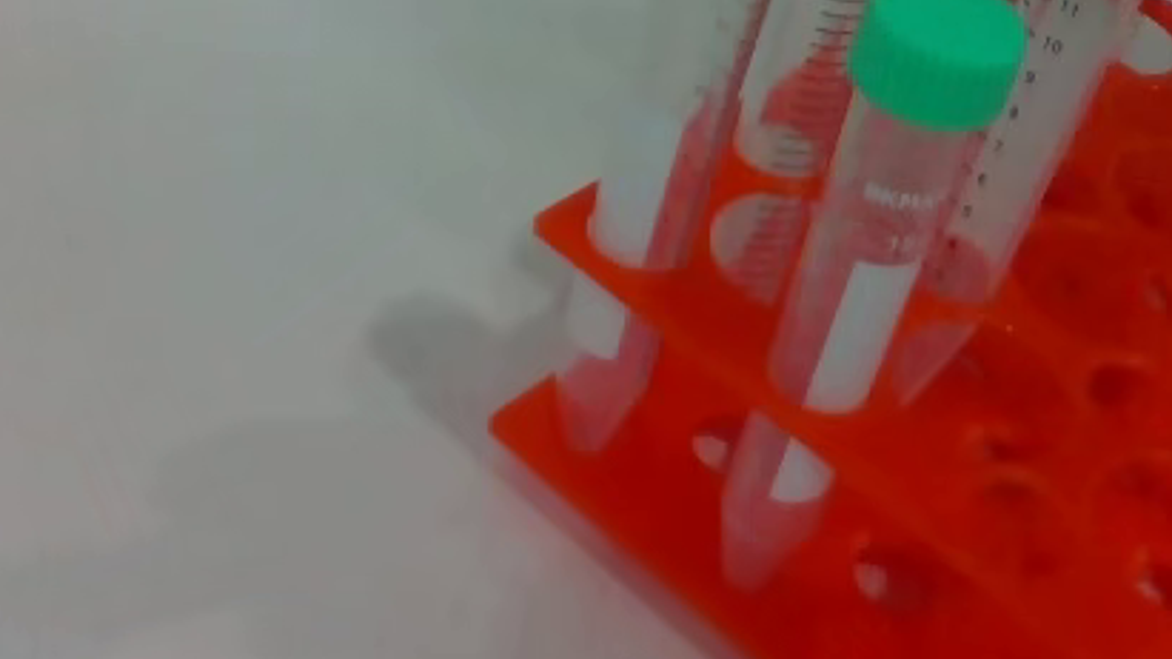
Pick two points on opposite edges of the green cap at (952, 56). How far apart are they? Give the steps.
Physical span ≈ 1.9 cm
Endpoints: (864, 23), (1014, 79)
Span in the image = √((1014 − 864)² + (79 − 23)²) = 160 px
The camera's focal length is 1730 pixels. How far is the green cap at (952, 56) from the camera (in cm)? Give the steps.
Distance from the camera = focal length × physical span ÷ span in the image = 1730 × 1.9 ÷ 160 = 20.5 cm
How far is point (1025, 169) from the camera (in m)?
0.267
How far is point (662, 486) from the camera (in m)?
0.279
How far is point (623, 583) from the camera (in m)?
0.274
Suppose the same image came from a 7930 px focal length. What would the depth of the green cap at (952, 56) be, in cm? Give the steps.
Distance from the camera = focal length × physical span ÷ span in the image = 7930 × 1.9 ÷ 160 = 94.2 cm
